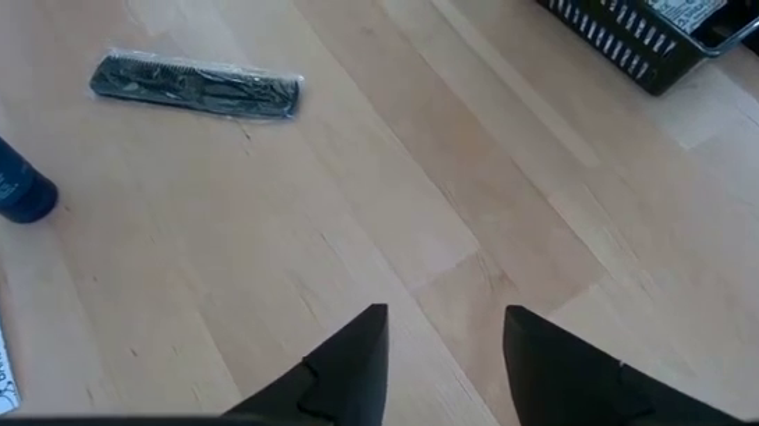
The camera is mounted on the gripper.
Q: Suppose the dark blue tube is rotated so it points at the comb. Does it then point right or left in the camera's view?
A: right
Q: Which side of the comb, left or right in the camera view, faces away from the dark blue tube?
A: right
Q: With y pointing up, when moving the mouse from the dark blue tube to the comb, is the vertical offset negative or positive?
A: positive
